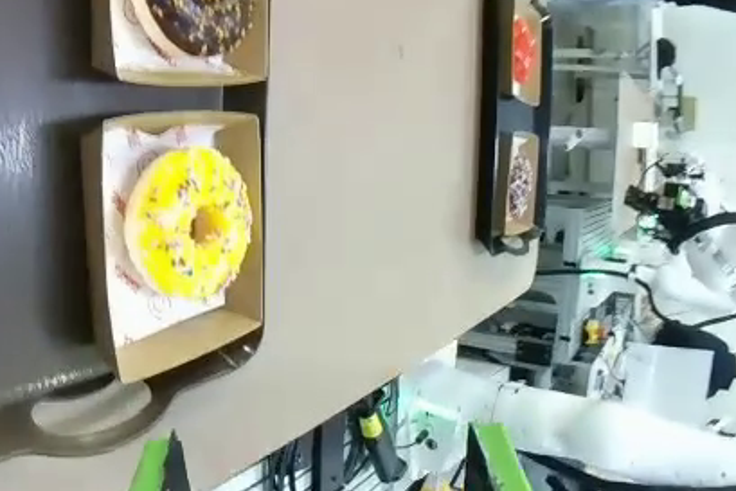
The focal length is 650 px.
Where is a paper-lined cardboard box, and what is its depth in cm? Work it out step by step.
Pixel: (135, 360)
Opposite edges: (169, 112), (181, 363)
Apparent span = sqrt((181 - 169)^2 + (363 - 112)^2) = 251 px
Real span: about 15.1 cm
Depth = focal length * real span / apparent span = 650 * 15.1 / 251 = 39.1 cm
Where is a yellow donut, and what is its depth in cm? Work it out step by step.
Pixel: (188, 211)
Opposite edges: (188, 148), (188, 297)
Apparent span = 297 - 148 = 149 px
Real span: about 8.8 cm
Depth = focal length * real span / apparent span = 650 * 8.8 / 149 = 38.4 cm
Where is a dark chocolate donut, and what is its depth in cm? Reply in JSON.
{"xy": [204, 22], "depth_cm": 35.7}
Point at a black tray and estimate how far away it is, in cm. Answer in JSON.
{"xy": [495, 4], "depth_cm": 81.8}
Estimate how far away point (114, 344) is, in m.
0.33
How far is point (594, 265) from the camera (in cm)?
250.8
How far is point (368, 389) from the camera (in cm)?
66.2
